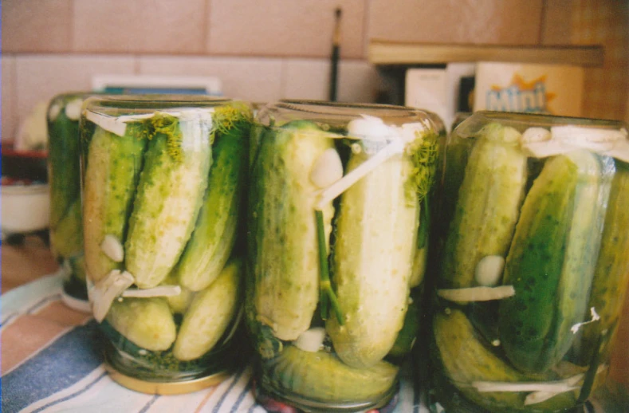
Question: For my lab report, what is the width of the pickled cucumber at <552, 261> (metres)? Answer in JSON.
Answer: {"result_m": 0.047}

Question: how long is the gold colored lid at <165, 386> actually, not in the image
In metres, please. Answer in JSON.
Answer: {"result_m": 0.076}

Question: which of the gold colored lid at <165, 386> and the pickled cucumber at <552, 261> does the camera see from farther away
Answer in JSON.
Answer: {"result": "gold colored lid"}

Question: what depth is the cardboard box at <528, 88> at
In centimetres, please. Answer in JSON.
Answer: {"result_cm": 54.6}

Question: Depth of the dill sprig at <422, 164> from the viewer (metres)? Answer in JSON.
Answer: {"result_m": 0.420}

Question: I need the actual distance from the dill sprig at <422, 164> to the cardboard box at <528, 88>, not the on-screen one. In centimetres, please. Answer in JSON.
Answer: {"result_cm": 17.3}

